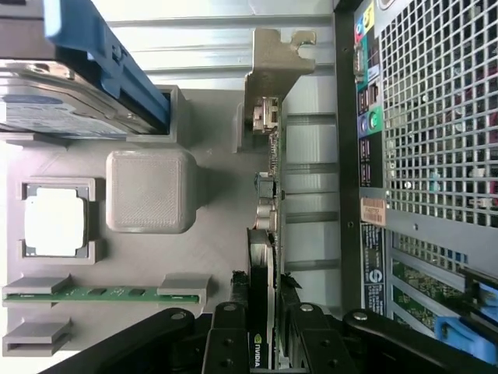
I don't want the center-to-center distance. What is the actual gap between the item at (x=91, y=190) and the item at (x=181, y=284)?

0.05 m

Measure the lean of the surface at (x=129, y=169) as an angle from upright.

87°

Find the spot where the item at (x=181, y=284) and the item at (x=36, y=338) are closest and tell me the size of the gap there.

0.08 m

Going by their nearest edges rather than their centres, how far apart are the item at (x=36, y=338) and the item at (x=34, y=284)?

0.03 m

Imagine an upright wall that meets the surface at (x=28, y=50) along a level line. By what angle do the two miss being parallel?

88°

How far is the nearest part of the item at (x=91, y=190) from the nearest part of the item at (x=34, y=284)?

0.01 m

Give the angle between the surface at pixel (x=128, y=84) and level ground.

87°

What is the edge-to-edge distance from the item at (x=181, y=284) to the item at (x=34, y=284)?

0.07 m

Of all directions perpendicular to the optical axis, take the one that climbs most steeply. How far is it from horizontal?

2°

